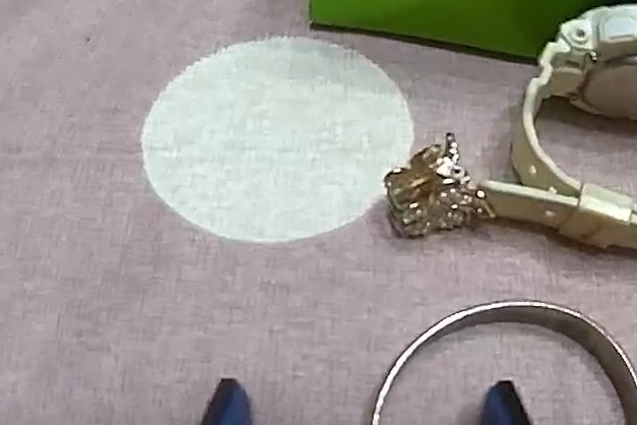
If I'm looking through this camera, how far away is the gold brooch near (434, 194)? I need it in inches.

I'd say 5.4in.

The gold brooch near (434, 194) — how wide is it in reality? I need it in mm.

21mm

